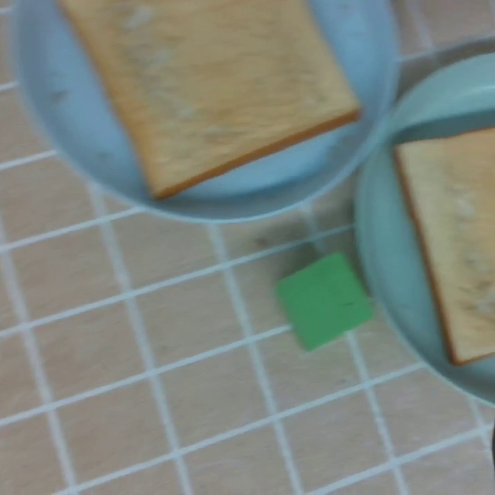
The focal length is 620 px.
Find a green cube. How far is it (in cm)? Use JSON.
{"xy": [321, 293], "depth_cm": 28.2}
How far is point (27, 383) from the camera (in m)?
0.291
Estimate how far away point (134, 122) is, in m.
0.298
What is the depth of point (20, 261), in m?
0.299
